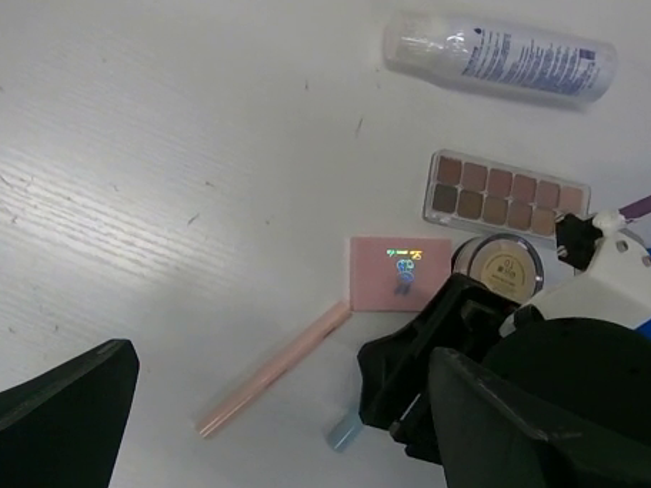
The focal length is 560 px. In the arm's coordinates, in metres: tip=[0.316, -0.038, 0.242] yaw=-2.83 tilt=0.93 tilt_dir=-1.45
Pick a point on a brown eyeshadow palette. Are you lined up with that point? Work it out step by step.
Brown eyeshadow palette: at (474, 194)
Where the gripper would land, going straight down: (207, 324)
Gap right in the image ≈ 0.191 m
Gap up in the image ≈ 0.095 m
Image right, in the arm's axes = (cos(yaw), sin(yaw)) = (cos(-2.83), sin(-2.83)) = (-0.952, -0.307)
Image up, in the arm's axes = (-sin(yaw), cos(yaw)) = (0.307, -0.952)
Move = gap right × image right + gap up × image up = 0.191 × (-0.952, -0.307) + 0.095 × (0.307, -0.952) = (-0.153, -0.149) m
Target = tip + move = (0.316, -0.038) + (-0.153, -0.149) = (0.163, -0.187) m
Length of the move = √((-0.153)² + (-0.149)²) = 0.214 m
Lined up (within 0.02 m)? 0.214 ≥ 0.02, so no
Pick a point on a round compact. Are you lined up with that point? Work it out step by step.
Round compact: at (498, 260)
Where the gripper would land, going straight down: (207, 324)
Gap right in the image ≈ 0.200 m
Gap up in the image ≈ 0.046 m
Image right, in the arm's axes = (cos(yaw), sin(yaw)) = (cos(-2.83), sin(-2.83)) = (-0.952, -0.307)
Image up, in the arm's axes = (-sin(yaw), cos(yaw)) = (0.307, -0.952)
Move = gap right × image right + gap up × image up = 0.200 × (-0.952, -0.307) + 0.046 × (0.307, -0.952) = (-0.176, -0.105) m
Target = tip + move = (0.316, -0.038) + (-0.176, -0.105) = (0.140, -0.143) m
Length of the move = √((-0.176)² + (-0.105)²) = 0.205 m
Lined up (within 0.02 m)? 0.205 ≥ 0.02, so no
